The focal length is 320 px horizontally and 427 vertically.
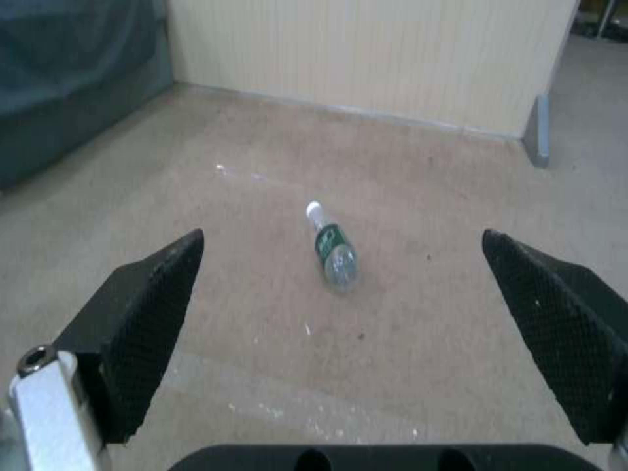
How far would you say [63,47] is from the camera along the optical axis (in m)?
0.750

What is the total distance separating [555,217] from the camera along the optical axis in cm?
74.5

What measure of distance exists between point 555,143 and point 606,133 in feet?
0.877

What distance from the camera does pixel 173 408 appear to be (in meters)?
0.408

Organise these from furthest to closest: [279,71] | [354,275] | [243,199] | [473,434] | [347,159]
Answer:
1. [279,71]
2. [347,159]
3. [243,199]
4. [354,275]
5. [473,434]

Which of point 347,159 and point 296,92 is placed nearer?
point 347,159

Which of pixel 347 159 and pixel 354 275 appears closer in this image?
pixel 354 275

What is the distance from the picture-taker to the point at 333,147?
3.071 ft

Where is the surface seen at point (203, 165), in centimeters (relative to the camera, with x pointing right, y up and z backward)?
(-29.4, 14.0, -83.5)

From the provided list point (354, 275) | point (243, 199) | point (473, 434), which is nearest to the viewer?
point (473, 434)

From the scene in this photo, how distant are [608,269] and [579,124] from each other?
0.769 m

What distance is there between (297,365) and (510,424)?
28.5cm

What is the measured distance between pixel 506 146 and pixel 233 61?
953 mm

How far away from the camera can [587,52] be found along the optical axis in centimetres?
201.8

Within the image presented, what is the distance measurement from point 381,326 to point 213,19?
100.7 centimetres

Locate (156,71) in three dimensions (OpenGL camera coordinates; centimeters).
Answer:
(-56.4, 43.6, -111.6)

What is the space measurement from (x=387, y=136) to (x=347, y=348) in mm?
658

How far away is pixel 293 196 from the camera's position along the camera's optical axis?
2.489ft

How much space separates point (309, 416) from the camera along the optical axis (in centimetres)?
40.8

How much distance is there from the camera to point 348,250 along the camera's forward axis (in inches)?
21.19

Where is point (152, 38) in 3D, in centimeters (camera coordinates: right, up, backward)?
(-53.9, 48.7, -104.0)

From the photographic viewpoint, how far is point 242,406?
1.355 ft

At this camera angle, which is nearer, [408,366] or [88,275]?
[408,366]
